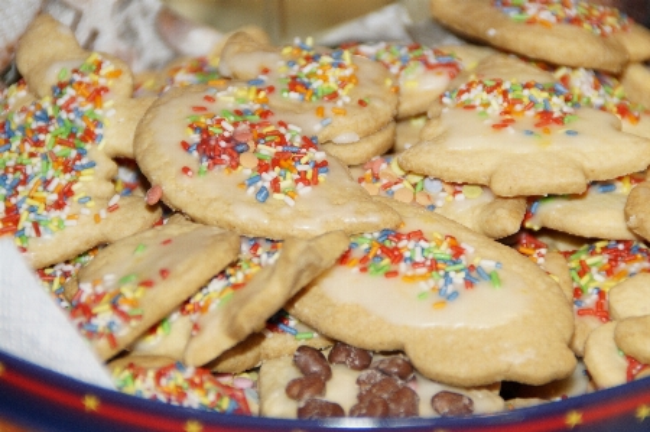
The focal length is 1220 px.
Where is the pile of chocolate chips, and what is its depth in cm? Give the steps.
Pixel: (370, 383)
Endpoints: (289, 382), (473, 403)
Size in the image = sqrt((473 - 289)^2 + (403 - 382)^2) = 185 px
Real size: about 4.5 cm
Distance = focal length * real size / size in the image = 1220 * 4.5 / 185 = 29.7 cm
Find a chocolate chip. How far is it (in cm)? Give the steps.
Pixel: (319, 409)
Endpoints: (298, 409), (343, 409)
Size in the image = 343 - 298 = 45 px
Real size: about 1.1 cm
Distance = focal length * real size / size in the image = 1220 * 1.1 / 45 = 29.8 cm
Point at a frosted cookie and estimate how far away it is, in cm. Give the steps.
Pixel: (445, 302)
Endpoints: (324, 273), (569, 334)
Size in the image = sqrt((569 - 324)^2 + (334 - 273)^2) = 252 px
Real size: about 6.4 cm
Distance = focal length * real size / size in the image = 1220 * 6.4 / 252 = 31.0 cm
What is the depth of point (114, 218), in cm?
33.6
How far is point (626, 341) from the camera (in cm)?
30.2
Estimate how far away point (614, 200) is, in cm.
34.6
